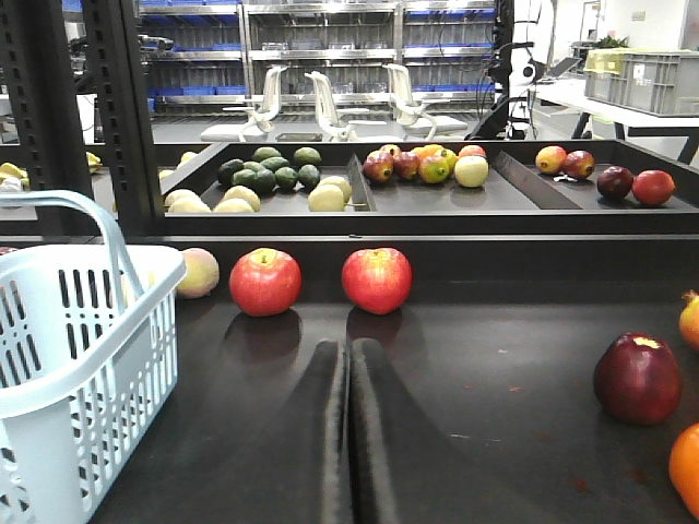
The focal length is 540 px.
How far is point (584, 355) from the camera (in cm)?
65.0
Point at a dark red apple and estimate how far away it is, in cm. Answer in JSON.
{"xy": [637, 371], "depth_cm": 50.3}
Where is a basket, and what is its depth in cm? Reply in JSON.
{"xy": [89, 355], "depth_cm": 37.8}
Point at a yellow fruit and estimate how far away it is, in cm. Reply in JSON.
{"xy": [202, 273], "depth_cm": 78.8}
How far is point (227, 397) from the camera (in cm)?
57.9
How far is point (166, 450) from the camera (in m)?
0.506
